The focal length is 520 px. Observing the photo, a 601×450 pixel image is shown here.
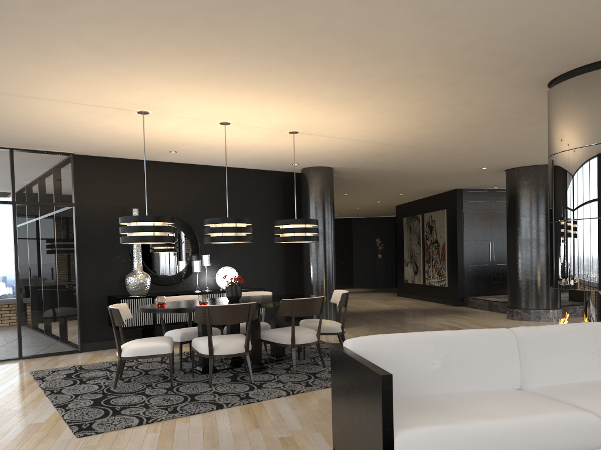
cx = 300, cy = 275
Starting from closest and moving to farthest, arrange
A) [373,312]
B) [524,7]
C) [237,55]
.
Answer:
[524,7]
[237,55]
[373,312]

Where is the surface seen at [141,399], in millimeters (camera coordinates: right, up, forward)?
(-1393, -1101, 4545)

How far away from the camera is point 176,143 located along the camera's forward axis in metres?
6.65

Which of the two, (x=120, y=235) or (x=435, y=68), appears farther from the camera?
(x=120, y=235)

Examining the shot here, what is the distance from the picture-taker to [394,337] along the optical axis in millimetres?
2757

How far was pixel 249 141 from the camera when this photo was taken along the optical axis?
261 inches

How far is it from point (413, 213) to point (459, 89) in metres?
9.74

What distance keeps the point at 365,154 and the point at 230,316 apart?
387cm

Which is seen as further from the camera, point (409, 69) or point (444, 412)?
point (409, 69)

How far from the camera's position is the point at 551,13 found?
3286 mm

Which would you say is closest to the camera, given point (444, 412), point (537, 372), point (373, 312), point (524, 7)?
point (444, 412)

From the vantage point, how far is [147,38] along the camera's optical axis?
11.5 feet

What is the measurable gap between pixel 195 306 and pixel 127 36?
7.81ft

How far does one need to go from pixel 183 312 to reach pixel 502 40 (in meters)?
3.55

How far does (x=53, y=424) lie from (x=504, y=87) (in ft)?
15.7

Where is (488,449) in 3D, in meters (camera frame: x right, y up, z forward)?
(0.77, -0.72, 2.13)

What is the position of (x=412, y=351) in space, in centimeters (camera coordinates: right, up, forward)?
(59, -40, 272)

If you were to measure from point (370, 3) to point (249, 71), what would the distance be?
135 centimetres

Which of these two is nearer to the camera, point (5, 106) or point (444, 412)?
point (444, 412)

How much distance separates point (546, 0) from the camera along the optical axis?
10.2 ft

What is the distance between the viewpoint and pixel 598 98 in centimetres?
415

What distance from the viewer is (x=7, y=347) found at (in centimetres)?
667

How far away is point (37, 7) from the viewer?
304 centimetres
